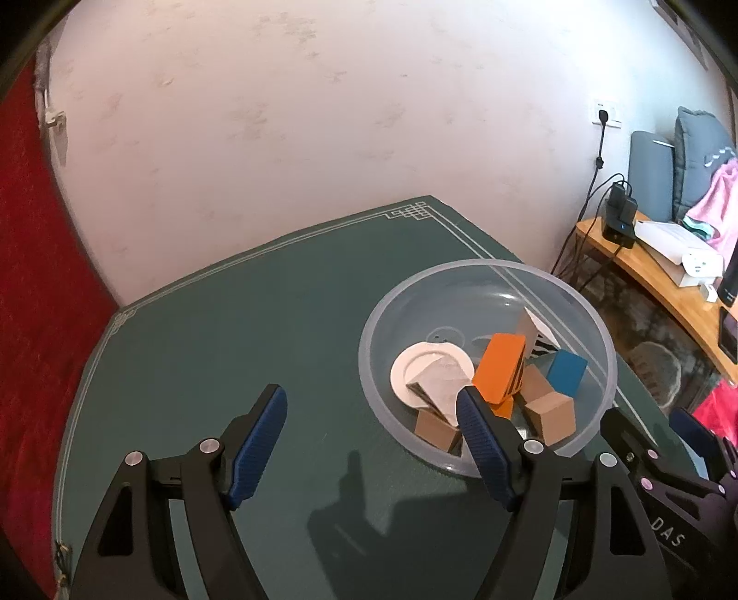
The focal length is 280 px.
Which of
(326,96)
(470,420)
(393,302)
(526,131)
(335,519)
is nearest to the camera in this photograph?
(470,420)

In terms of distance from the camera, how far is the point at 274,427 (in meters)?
0.091

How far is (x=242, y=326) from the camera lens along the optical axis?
33.4 cm

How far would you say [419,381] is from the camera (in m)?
0.175

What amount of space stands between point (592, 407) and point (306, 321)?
296 millimetres

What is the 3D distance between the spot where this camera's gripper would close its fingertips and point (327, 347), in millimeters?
158

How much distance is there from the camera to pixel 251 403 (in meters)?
0.247

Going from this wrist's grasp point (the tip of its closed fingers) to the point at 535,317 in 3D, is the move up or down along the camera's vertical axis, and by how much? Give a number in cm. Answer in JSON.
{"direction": "up", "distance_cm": 3.0}

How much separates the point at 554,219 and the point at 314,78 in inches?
26.03

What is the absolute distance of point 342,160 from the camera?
46.4 centimetres

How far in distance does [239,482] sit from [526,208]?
2.404ft

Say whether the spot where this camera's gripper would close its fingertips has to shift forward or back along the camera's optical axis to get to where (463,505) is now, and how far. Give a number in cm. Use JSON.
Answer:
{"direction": "forward", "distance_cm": 2.1}

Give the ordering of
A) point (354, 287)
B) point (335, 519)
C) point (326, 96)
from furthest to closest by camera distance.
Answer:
point (326, 96)
point (354, 287)
point (335, 519)

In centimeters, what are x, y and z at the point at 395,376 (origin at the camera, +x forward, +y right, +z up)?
(21.4, 2.0, -4.9)

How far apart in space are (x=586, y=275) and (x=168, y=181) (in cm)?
100.6

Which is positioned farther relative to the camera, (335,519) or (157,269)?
(157,269)

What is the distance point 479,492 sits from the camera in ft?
0.508

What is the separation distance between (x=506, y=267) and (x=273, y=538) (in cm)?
32.9

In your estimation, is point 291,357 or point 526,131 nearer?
point 291,357

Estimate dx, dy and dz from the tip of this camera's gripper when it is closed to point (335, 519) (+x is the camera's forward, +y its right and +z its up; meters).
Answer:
(0.028, -0.023, -0.110)

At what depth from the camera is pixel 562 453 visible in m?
0.128

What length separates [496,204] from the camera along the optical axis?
0.568 m

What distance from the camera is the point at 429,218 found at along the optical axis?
1.478ft

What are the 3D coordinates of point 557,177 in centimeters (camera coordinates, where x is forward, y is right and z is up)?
(54.3, 47.5, 34.1)

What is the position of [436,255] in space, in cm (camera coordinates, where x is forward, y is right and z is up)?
(36.7, 8.9, 7.6)

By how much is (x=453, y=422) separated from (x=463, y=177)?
0.517 m
